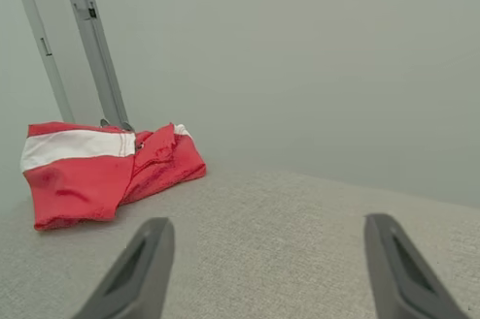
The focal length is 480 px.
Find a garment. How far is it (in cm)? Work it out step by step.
Location: (92, 168)
Edges: (26, 179), (196, 151)
Span in the image = sqrt((196 - 26)**2 + (179 - 151)**2) = 172 px
Actual span ~ 19.3 cm
Depth = focal length * actual span / span in the image = 480 * 19.3 / 172 = 53.9 cm
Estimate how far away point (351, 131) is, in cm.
78.6
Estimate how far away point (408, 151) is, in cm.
74.4
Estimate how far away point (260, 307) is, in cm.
32.8
